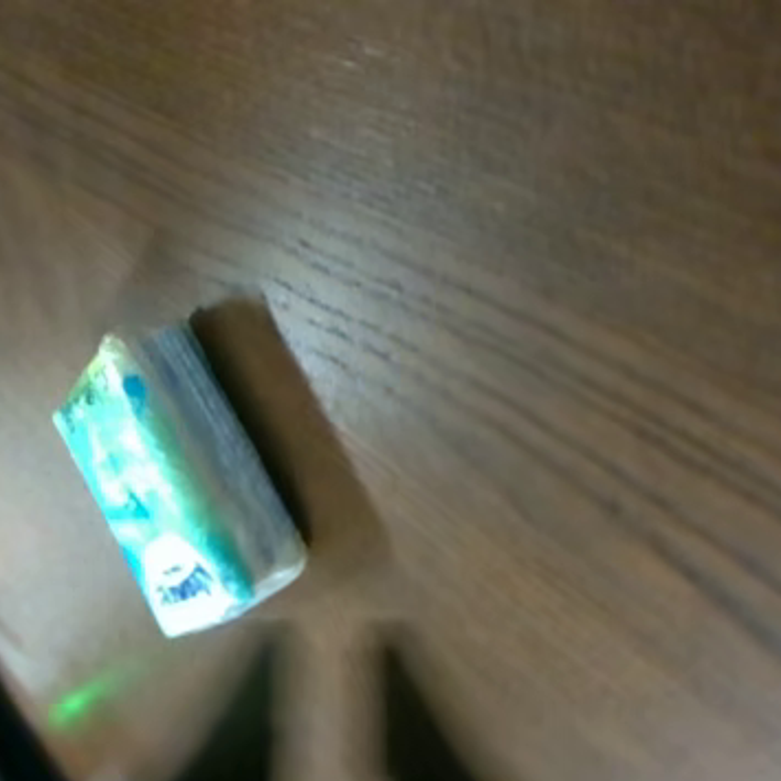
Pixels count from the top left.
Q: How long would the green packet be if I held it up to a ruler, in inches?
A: 3.0 inches
